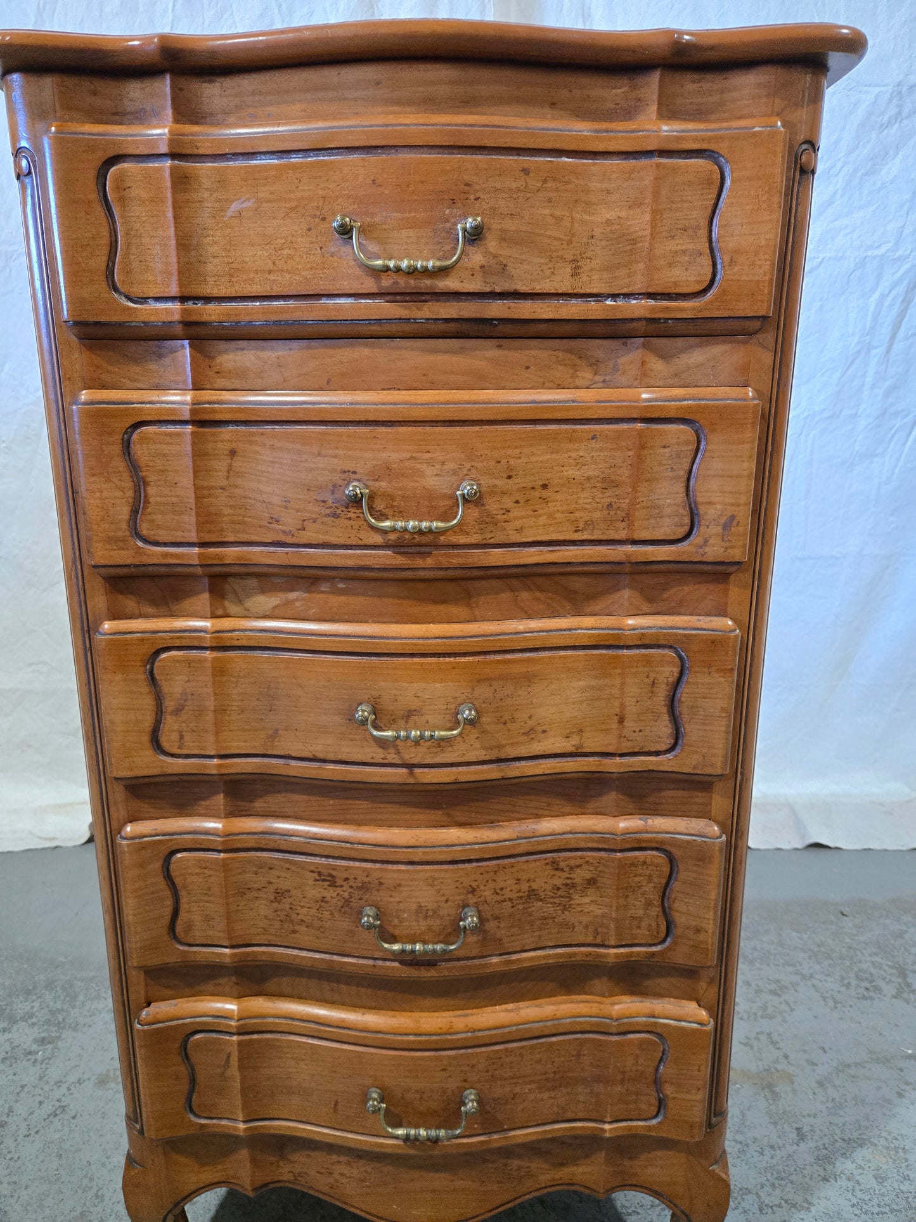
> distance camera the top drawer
Approximately 97.6 centimeters
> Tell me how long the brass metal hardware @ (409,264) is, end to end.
Approximately 10.2 centimeters
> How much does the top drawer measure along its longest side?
Approximately 52.5 centimeters
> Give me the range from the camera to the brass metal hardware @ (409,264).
Approximately 96.6 centimeters
